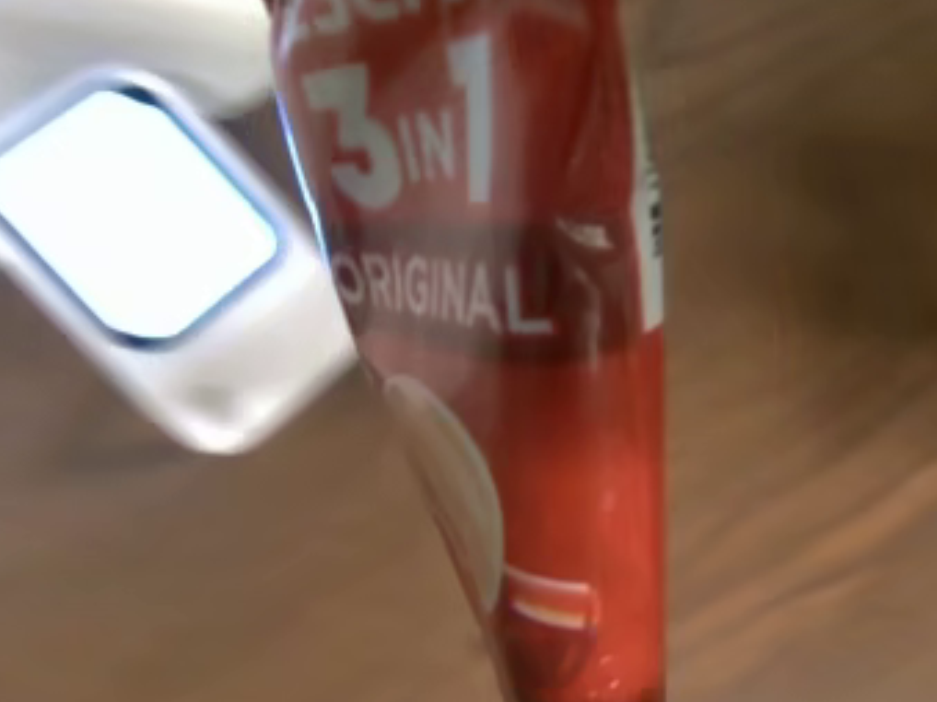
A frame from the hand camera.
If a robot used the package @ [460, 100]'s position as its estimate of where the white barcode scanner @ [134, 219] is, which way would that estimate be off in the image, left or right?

Right

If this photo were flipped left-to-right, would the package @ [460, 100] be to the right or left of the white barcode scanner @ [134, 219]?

Left

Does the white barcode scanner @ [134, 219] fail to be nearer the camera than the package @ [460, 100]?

Yes

